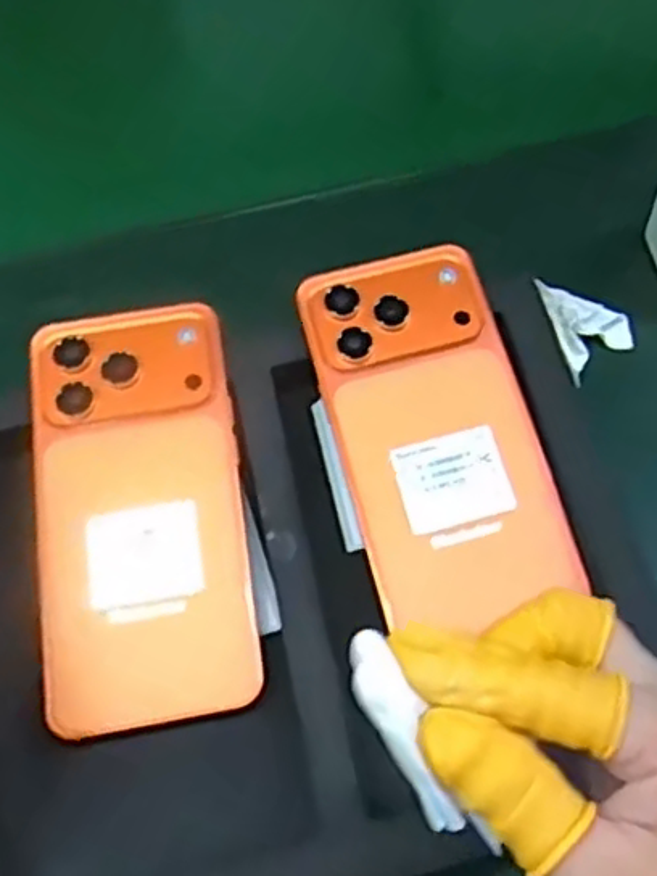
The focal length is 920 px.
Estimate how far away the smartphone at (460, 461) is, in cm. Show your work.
Edges: (374, 260), (493, 622)
Actual size across the view: about 15.0 cm
Apparent size = sqrt((493 - 374)^2 + (622 - 260)^2) = 381 px
Distance = focal length * actual size / apparent size = 920 * 15.0 / 381 = 36.2 cm
